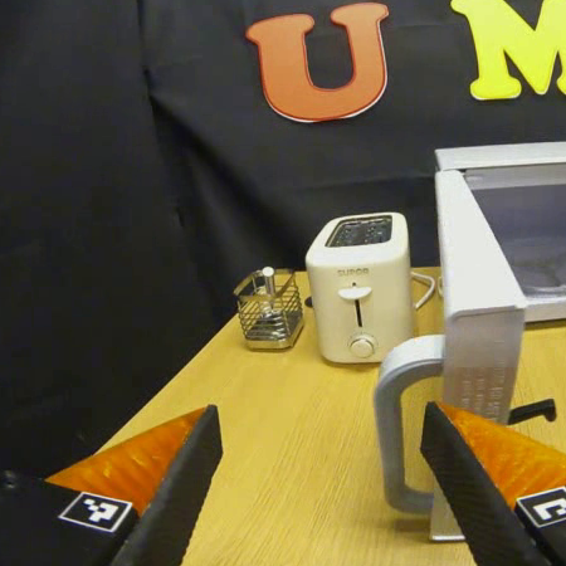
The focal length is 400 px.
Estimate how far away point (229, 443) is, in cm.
36.9
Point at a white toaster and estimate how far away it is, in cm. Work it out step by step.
Location: (359, 257)
Edge pixels: (310, 293), (410, 285)
Apparent span = sqrt((410 - 310)^2 + (293 - 285)^2) = 100 px
True span ≈ 11.9 cm
Depth = focal length * true span / apparent span = 400 * 11.9 / 100 = 47.6 cm
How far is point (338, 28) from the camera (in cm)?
76.9
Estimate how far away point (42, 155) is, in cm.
64.4
